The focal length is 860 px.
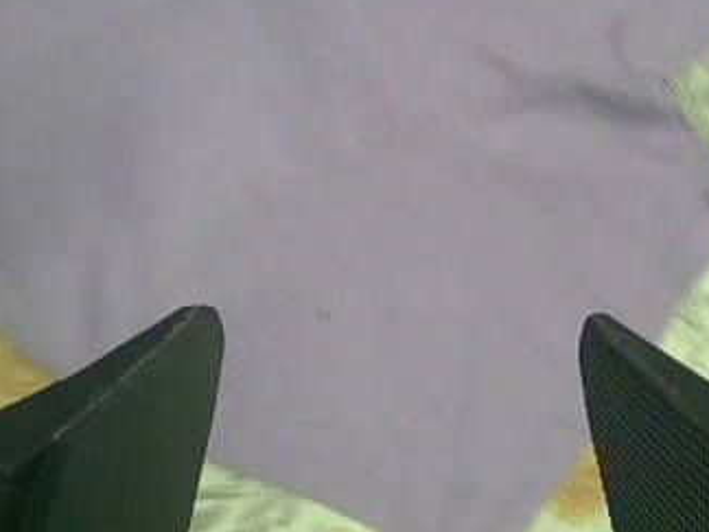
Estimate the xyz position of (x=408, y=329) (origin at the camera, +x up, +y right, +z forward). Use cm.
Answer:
(-2.3, 2.0, 31.1)

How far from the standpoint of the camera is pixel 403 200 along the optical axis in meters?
0.297

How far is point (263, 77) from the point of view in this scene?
27.1cm

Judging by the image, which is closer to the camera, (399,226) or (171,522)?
(171,522)

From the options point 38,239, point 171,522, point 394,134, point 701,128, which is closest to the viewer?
point 171,522

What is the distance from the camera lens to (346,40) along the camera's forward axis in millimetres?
276

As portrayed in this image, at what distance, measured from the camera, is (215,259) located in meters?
0.283

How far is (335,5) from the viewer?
0.271 m

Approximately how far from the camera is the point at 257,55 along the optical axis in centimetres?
26.9

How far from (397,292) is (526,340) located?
0.058 m

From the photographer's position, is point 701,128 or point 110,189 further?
point 701,128

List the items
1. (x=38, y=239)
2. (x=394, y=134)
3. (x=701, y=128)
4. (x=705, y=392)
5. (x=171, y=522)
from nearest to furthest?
(x=705, y=392) → (x=171, y=522) → (x=38, y=239) → (x=394, y=134) → (x=701, y=128)

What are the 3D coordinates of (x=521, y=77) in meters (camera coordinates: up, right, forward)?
(0.066, 0.059, 0.296)

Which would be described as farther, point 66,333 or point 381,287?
point 381,287

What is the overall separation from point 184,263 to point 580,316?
0.500 ft

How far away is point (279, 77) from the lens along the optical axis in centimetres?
27.3

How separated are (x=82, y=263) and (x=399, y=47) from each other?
123mm

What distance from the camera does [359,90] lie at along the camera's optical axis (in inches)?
11.08

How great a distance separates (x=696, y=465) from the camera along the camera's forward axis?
3.48 inches

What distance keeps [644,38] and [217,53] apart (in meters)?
0.155

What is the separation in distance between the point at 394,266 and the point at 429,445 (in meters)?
0.074

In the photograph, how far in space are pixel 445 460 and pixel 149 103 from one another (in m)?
0.171

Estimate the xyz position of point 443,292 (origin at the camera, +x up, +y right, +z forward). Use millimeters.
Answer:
(-9, 32, 311)
